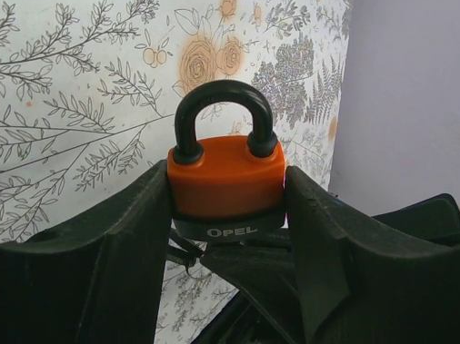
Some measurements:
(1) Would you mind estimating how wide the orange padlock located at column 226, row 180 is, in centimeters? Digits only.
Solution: 4.1
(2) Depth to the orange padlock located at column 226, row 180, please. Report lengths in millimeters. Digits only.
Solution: 121
